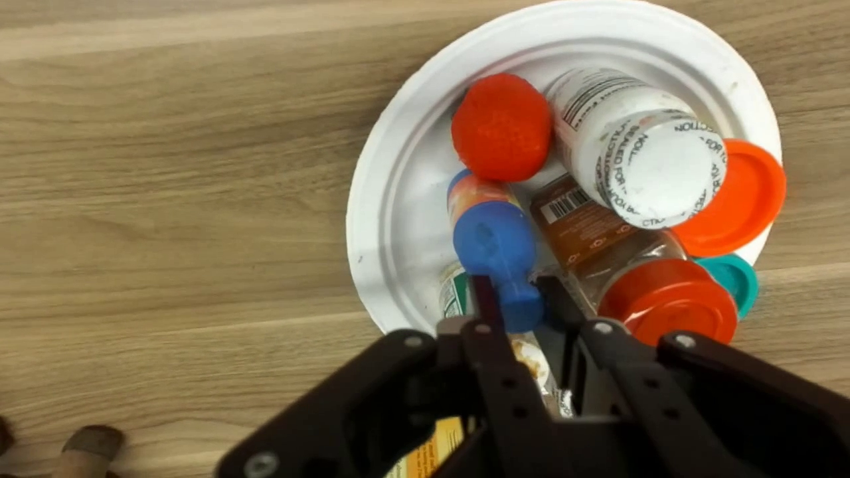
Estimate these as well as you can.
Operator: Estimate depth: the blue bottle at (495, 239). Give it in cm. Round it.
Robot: I'd say 18 cm.
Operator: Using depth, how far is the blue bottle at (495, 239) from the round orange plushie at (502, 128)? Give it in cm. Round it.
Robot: Around 5 cm, point to point.
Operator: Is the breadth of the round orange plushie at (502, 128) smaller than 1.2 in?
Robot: no
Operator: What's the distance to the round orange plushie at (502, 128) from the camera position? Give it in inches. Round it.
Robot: It's roughly 8 in from the lens.
